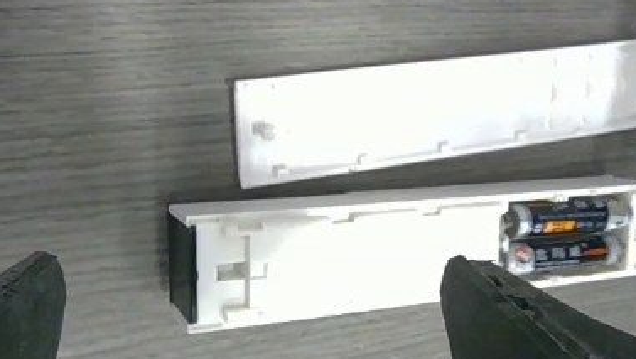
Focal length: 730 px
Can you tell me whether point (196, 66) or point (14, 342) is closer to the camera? point (14, 342)
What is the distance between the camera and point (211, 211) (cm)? 18.5
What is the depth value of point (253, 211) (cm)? 18.5
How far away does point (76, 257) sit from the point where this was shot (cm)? 18.4
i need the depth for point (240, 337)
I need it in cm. 21.0
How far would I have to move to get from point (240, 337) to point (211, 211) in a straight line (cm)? 4.6
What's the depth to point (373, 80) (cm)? 20.4
